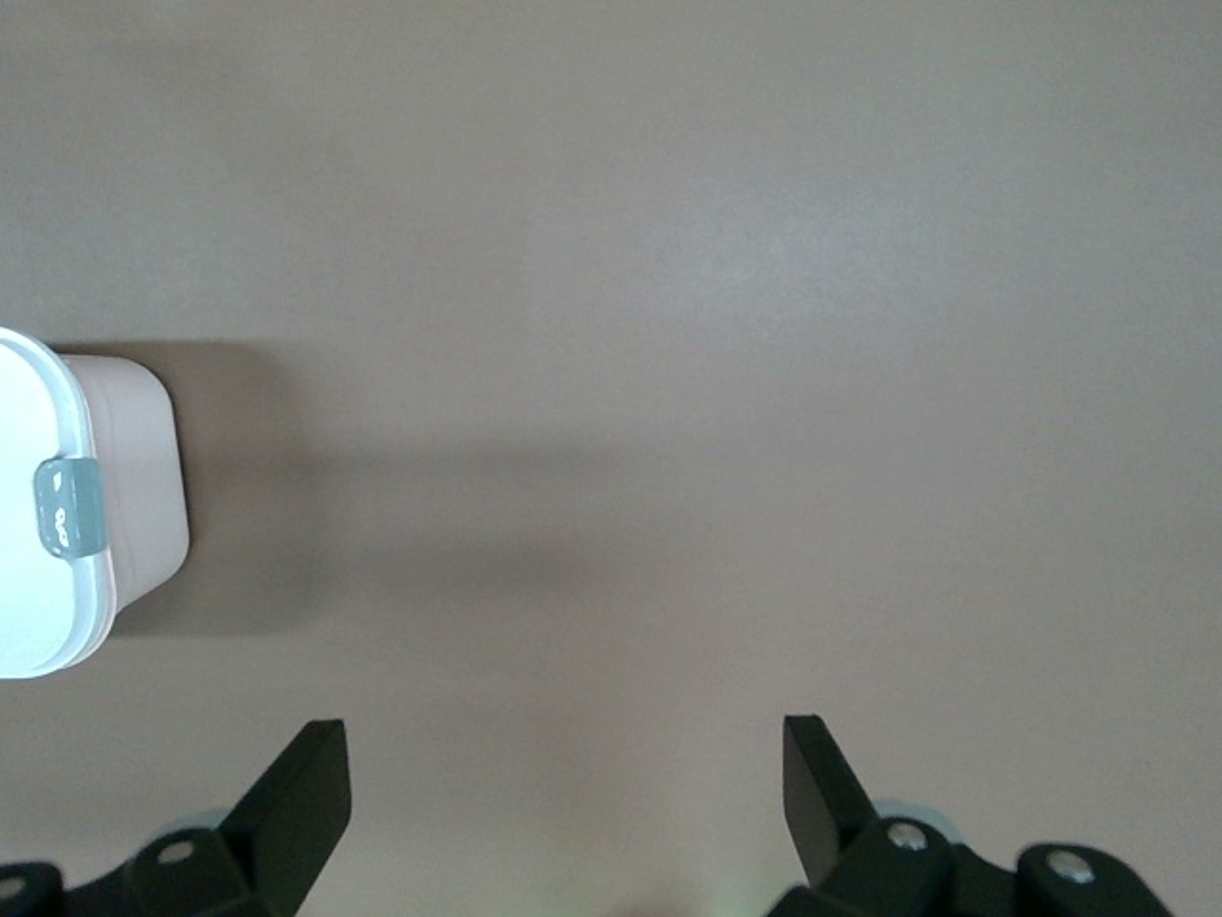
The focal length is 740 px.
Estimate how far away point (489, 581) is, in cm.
63.7
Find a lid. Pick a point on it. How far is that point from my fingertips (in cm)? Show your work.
Where the fingertips would meet: at (567, 730), depth ~ 16.4 cm
Lid: at (58, 577), depth ~ 49.2 cm
Ahead = object depth - fingertip depth = 49.2 - 16.4 = 32.8 cm
Right of the fingertips ~ -36.4 cm
Down from the fingertips ~ 1.9 cm
Total distance = sqrt(ahead**2 + right**2 + down**2) = sqrt(32.8**2 + (-36.4)**2 + 1.9**2) = 49.0 cm
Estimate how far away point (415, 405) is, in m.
0.616
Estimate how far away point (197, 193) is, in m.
0.598
